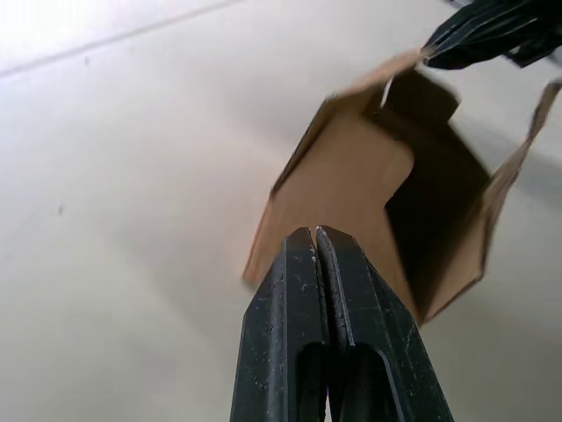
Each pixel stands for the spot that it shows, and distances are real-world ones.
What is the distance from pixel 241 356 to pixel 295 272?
1.9 centimetres

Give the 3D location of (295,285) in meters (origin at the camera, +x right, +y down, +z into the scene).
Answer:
(0.003, 0.014, 0.066)

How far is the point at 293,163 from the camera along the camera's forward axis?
0.141 metres

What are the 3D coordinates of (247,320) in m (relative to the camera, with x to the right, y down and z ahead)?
(-0.006, 0.020, 0.063)

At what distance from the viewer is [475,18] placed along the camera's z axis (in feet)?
0.570

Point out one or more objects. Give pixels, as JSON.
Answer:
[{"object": "box", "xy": [378, 176]}]

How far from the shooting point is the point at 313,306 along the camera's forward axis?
6.3cm

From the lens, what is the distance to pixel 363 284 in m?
0.066

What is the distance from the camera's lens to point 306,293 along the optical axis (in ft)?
0.213

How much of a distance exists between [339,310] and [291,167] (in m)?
0.087

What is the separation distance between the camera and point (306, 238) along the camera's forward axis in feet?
0.268

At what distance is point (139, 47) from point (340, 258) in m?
0.286

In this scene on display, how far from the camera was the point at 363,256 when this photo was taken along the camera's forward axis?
0.240 feet

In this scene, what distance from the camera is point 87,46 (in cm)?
27.1
